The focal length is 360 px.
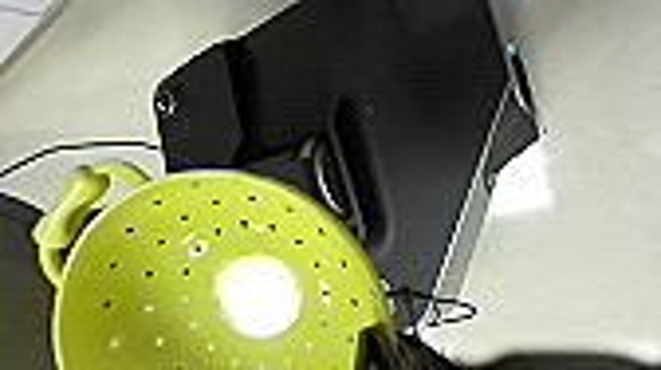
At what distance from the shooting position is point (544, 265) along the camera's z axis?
70.3cm

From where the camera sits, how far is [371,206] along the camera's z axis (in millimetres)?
483

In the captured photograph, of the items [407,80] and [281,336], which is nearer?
[281,336]

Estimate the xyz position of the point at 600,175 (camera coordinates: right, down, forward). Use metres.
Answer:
(0.488, -0.018, 0.640)

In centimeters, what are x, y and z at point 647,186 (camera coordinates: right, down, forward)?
(55.0, 0.3, 61.5)

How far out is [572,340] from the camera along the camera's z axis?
0.705 meters

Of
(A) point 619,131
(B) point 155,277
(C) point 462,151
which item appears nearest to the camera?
(B) point 155,277

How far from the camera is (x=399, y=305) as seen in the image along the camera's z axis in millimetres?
477

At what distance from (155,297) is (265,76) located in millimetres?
555

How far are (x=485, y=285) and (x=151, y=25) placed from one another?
1.173 m

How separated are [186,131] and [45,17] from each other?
1.072 m

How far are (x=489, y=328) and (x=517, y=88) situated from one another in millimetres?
564

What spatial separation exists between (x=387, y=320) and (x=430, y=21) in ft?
1.394

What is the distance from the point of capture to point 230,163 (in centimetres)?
63.7

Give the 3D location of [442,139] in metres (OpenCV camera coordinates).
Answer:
(0.143, -0.057, 0.450)

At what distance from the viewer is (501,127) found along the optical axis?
16.96 inches

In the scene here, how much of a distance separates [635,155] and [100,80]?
152.7 centimetres

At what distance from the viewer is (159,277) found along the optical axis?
14.8 cm

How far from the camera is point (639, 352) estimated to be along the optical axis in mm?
645

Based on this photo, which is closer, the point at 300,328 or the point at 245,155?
the point at 300,328

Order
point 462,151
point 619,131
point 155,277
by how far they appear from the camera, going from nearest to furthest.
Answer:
point 155,277 < point 462,151 < point 619,131

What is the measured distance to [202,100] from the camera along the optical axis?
67.5 centimetres

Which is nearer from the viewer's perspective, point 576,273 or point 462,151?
point 462,151
